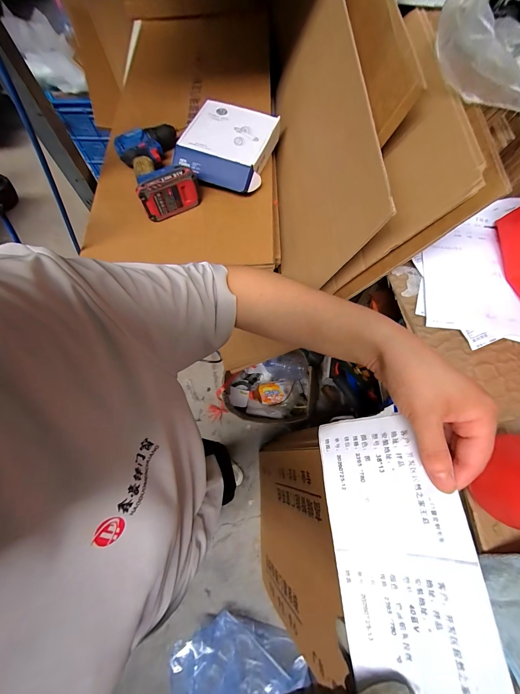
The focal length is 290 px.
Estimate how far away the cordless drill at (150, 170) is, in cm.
63.7
